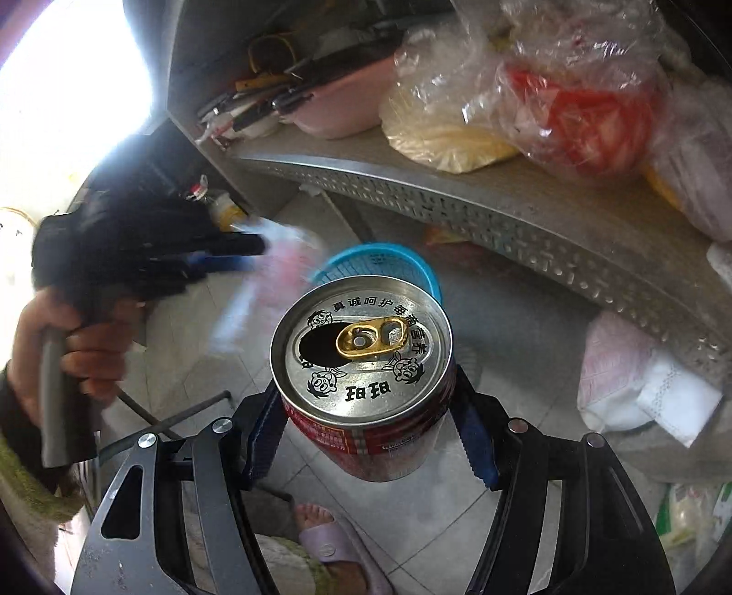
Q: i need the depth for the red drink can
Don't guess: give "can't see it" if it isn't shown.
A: Roughly 0.090 meters
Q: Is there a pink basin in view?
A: Yes
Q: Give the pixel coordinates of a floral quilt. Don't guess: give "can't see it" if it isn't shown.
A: can't see it
